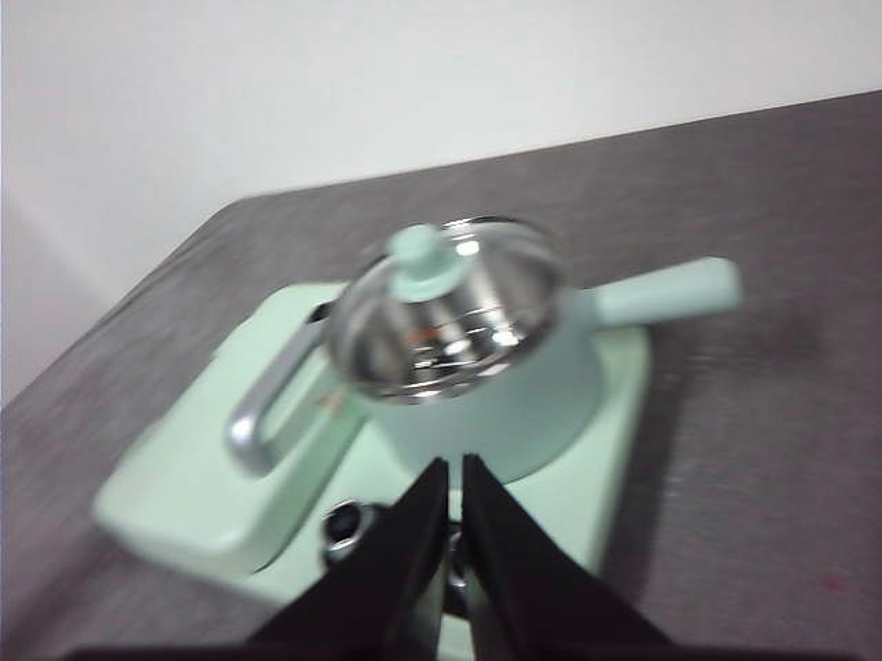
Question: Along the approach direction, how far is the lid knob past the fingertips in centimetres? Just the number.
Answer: 22.4

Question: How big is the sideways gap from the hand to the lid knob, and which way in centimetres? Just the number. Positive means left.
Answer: 1.2

